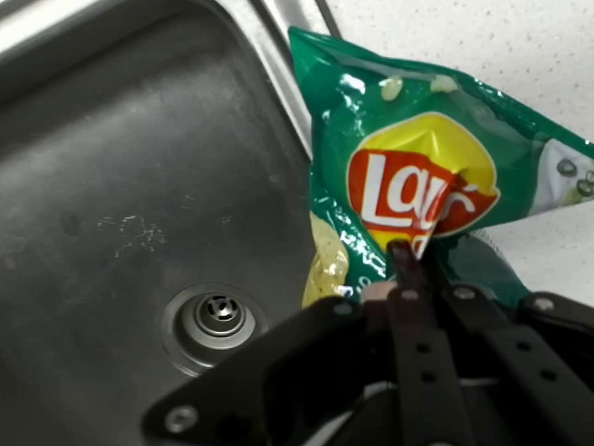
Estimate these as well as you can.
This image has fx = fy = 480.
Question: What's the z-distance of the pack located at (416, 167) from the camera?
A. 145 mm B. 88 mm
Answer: A.

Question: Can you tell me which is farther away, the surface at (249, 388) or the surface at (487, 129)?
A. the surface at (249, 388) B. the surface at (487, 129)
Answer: B.

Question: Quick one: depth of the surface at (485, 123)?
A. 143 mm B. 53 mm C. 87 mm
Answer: A.

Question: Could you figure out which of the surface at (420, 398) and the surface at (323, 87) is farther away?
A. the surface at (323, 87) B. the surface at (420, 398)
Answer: A.

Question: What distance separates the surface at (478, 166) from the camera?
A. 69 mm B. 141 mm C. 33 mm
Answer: B.

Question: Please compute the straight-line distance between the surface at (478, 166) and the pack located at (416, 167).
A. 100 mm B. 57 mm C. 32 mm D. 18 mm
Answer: D.

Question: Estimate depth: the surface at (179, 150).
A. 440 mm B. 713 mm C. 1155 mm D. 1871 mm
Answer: A.

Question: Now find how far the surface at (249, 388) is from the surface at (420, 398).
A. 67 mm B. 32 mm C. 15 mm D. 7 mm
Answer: B.

